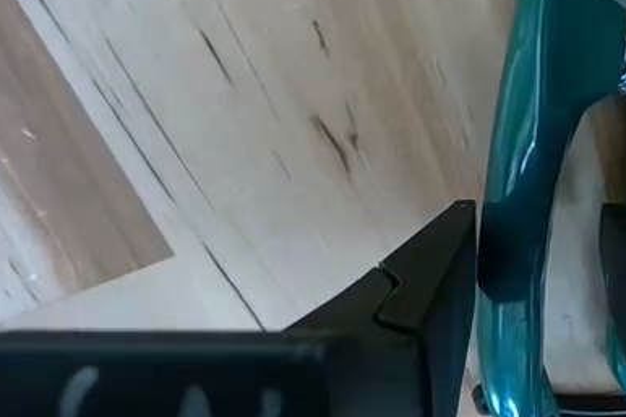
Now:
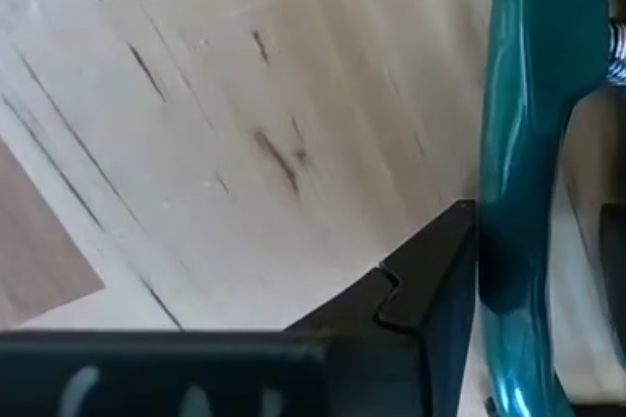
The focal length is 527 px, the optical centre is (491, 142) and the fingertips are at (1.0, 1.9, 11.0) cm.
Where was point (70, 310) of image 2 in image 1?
[143, 276]
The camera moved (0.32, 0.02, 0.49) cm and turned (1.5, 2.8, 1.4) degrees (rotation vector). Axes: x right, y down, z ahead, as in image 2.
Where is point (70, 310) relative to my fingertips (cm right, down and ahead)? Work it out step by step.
Same point in image 1: (143, 276)
Lens distortion: small
With the camera's turn undone = (143, 276) rotated by (-1.5, -2.8, -1.4) degrees = (106, 305)
Parallax in x = 106 − 70 = 36 px
Pixels from centre = 106 − 491 = -385 px
Depth = (focal length × move right − pixels from centre × move ahead) ÷ parallax = (527 × 0.32 − (-385) × 0.49) ÷ 36 = (168.64 − (-188.65)) ÷ 36 = 357.29 ÷ 36 = 9.9 cm
Right of the camera ≈ -8.1 cm
Down from the camera ≈ 3.2 cm
From the fingertips = (right, down, depth) − fingertips = (-8.1, 3.2, 9.9) − (1.0, 1.9, 11.0) = (-9.1, 1.3, -1.1) cm
Between the fingers? no
